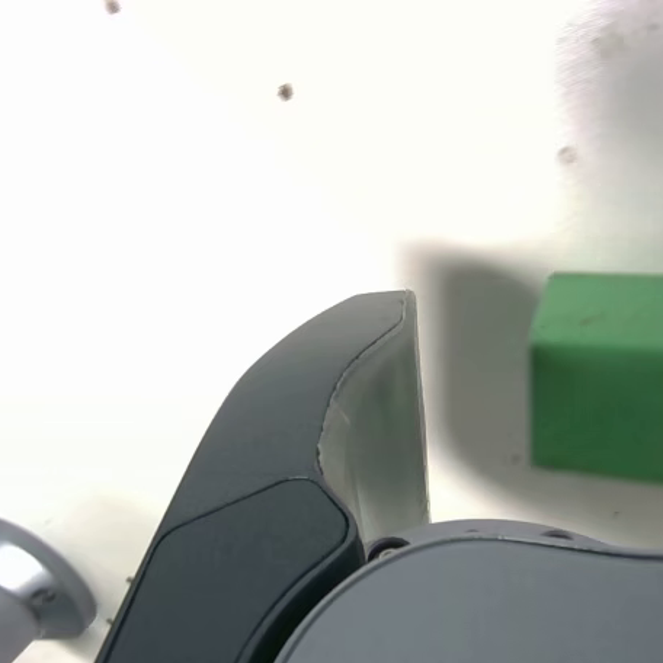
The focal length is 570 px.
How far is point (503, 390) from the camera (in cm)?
18.6
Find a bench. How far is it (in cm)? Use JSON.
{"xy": [167, 173], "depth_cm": 18.6}
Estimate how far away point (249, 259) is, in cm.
19.2
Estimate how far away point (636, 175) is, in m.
0.141
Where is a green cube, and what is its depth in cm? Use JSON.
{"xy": [624, 375], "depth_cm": 12.7}
